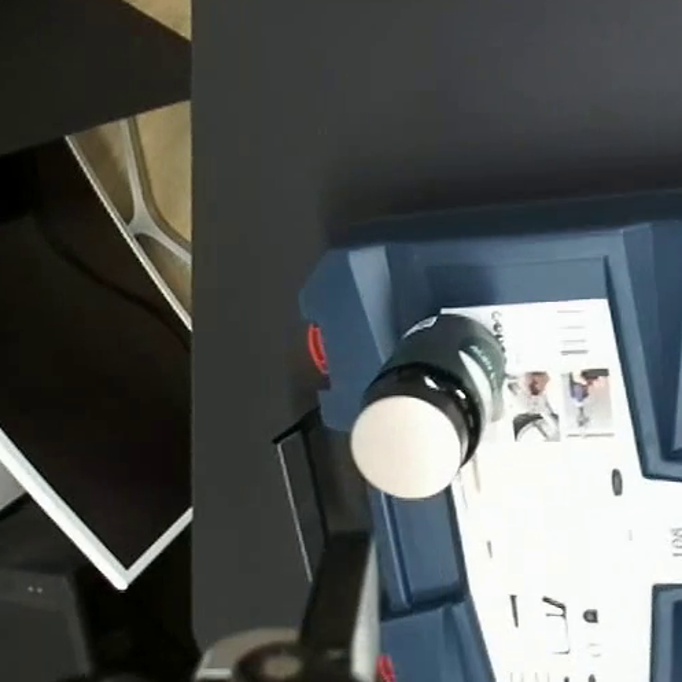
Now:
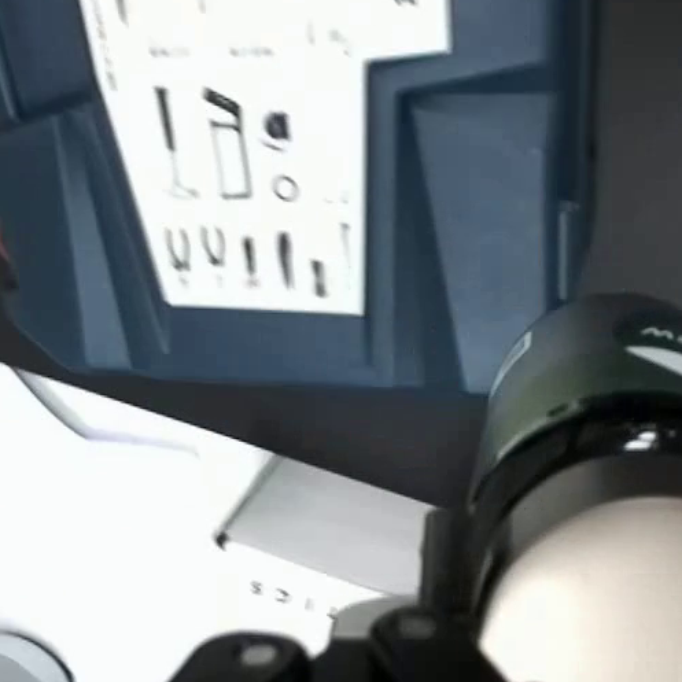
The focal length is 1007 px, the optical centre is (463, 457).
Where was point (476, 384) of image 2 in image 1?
out of view
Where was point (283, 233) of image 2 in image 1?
[591, 675]
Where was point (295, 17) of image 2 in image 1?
[607, 560]
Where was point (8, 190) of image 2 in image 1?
[401, 648]
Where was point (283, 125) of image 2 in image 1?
[594, 616]
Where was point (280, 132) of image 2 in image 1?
[592, 619]
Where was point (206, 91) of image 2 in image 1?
[544, 597]
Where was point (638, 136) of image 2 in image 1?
out of view
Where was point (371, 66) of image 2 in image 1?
[656, 587]
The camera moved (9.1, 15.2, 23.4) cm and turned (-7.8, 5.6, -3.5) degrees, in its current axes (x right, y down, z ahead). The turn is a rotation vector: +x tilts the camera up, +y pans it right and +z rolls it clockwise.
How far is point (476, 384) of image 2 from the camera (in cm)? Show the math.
Match in image 1: out of view, so can't triangulate
Depth by eye ≈ 46.2 cm
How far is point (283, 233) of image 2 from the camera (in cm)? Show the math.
Match in image 1: (591, 675)
Lens distortion: small
With the camera's turn undone = (591, 675) rotated by (7.8, -5.6, 3.5) degrees = (481, 538)
Disparity in y = 538 - 233 = 305 px
Pixels from centre = 538 - 457 = 81 px
Depth = (focal length · move down - pixels from centre · move ahead) / disparity = (1007 · 15.2 - 81 · 23.4) / 305 = (15306.4 - 1895.4) / 305 = 13411 / 305 = 44.0 cm
